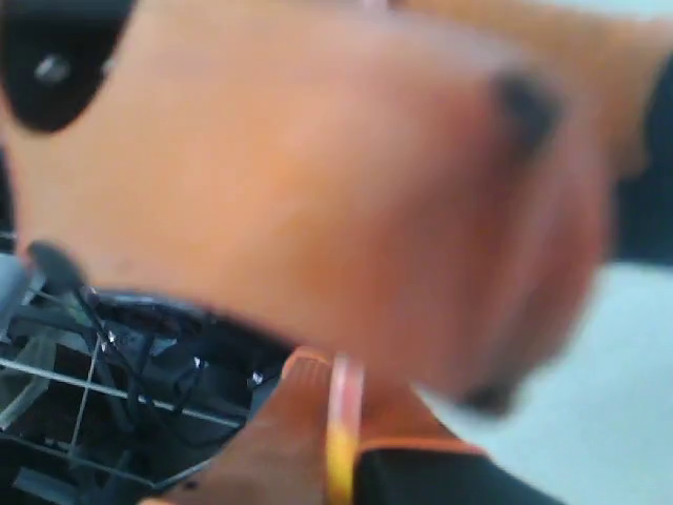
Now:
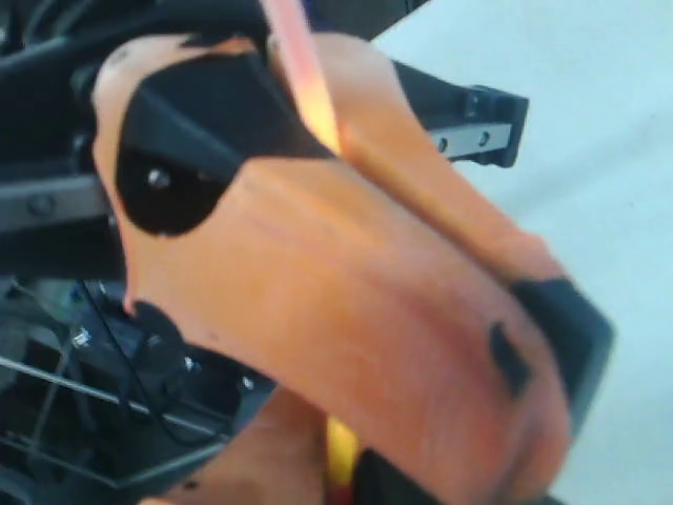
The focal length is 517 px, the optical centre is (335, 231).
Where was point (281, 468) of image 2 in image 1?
on the gripper
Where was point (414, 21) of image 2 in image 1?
out of view
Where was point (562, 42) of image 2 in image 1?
out of view
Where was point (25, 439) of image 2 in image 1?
[64, 446]
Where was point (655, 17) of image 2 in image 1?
out of view
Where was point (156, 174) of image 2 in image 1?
moved
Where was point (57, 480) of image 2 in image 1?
[97, 483]
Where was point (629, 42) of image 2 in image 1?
out of view
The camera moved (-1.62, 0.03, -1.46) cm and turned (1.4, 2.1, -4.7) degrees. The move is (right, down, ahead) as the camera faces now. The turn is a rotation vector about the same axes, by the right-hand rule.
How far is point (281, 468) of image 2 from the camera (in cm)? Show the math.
Same point in image 1: it moves with the camera, so can't triangulate
Depth by eye ≈ 6.6 cm
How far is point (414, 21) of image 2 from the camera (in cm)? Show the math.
Same point in image 1: out of view, so can't triangulate
Depth by eye ≈ 72.1 cm
